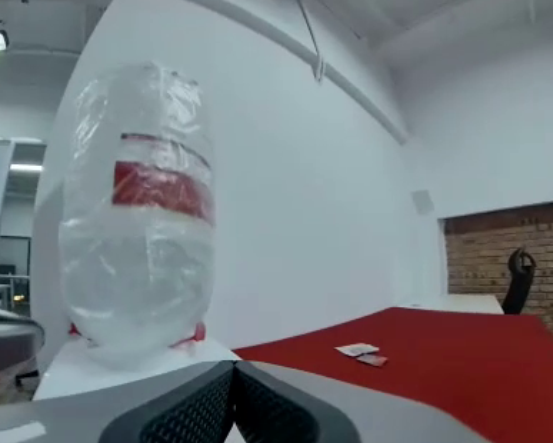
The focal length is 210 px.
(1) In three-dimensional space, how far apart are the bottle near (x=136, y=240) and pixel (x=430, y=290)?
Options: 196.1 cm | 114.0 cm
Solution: 196.1 cm
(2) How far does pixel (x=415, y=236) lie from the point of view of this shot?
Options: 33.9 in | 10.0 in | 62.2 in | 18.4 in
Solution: 62.2 in
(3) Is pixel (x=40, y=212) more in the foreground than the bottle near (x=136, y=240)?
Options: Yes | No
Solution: No
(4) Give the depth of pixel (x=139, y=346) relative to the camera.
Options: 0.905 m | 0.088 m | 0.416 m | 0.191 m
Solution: 0.191 m
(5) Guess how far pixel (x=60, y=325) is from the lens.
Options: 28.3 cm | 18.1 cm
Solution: 28.3 cm
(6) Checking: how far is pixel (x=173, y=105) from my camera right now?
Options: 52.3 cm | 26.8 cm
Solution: 26.8 cm
